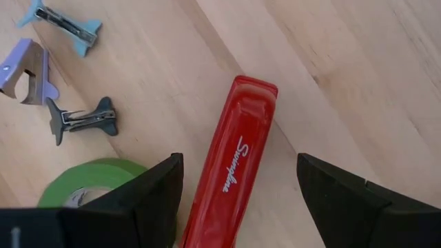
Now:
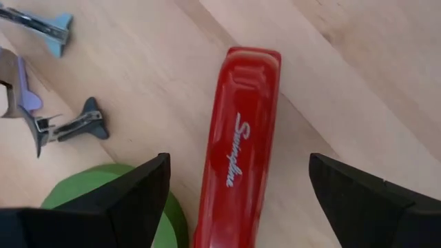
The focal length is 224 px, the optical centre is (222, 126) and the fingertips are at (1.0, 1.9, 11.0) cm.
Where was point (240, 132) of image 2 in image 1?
[240, 151]
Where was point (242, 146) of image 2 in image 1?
[240, 162]
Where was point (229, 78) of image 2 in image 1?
[237, 107]
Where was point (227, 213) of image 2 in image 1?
[219, 214]
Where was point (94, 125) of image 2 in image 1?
[106, 122]
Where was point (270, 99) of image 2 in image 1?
[267, 127]
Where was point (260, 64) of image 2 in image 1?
[262, 99]
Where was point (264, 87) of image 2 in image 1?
[263, 118]
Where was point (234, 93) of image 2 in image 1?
[240, 119]
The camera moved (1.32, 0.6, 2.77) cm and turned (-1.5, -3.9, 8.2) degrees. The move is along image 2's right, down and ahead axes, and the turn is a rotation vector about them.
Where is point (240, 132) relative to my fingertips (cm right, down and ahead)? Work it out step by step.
Match in image 1: (240, 151)
Lens distortion: small, but the parallax is too slight for a reliable depth
Estimated depth ≈ 10.7 cm
Right of the camera = (x - centre x) · depth / focal length = (240 - 222) · 10.7 / 224 = 0.9 cm
Down from the camera = (y - centre y) · depth / focal length = (132 - 126) · 10.7 / 224 = 0.3 cm
Offset = (right, down, depth) - fingertips = (0.9, 0.3, 10.7) - (1.0, 1.9, 11.0) = (-0.1, -1.6, -0.3) cm
Would the fingertips close on that exact spot? maybe
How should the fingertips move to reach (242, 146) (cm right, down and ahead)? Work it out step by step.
Match in image 1: (240, 162)
Lens distortion: small
Without the rotation = (240, 162) rotated by (1.5, 3.9, -8.2) degrees = (260, 152)
Disparity in x = 260 - 242 = 18 px
Pixels from centre = 260 - 222 = 38 px
Depth = (focal length · move right - pixels from centre · move ahead) / disparity = (224 · 1.32 - 38 · 2.77) / 18 = (295.68 - 105.26) / 18 = 190.42 / 18 = 10.6 cm
Right of the camera = (x - centre x) · depth / focal length = (242 - 222) · 10.6 / 224 = 0.9 cm
Down from the camera = (y - centre y) · depth / focal length = (146 - 126) · 10.6 / 224 = 0.9 cm
Offset = (right, down, depth) - fingertips = (0.9, 0.9, 10.6) - (1.0, 1.9, 11.0) = (-0.1, -1.0, -0.4) cm
Would the fingertips close on that exact spot? yes
